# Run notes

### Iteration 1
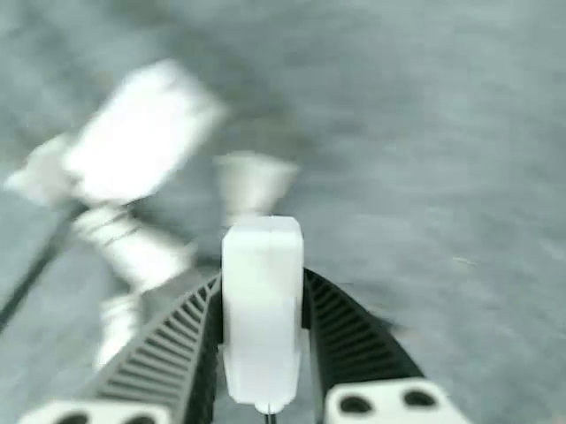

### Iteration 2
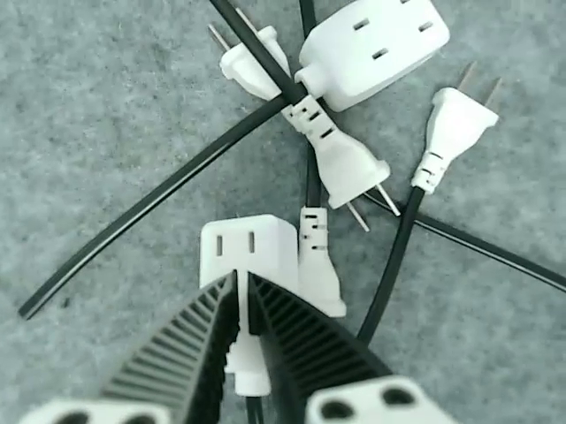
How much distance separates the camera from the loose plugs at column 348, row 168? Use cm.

14.6 cm

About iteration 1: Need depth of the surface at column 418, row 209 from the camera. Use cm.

18.4 cm

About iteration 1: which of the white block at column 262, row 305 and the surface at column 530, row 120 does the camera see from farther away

the surface at column 530, row 120

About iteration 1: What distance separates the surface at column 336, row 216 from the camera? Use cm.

18.2 cm

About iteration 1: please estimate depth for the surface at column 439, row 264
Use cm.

18.8 cm

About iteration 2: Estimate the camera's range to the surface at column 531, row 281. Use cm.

16.1 cm

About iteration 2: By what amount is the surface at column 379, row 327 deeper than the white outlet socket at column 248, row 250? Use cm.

3.5 cm

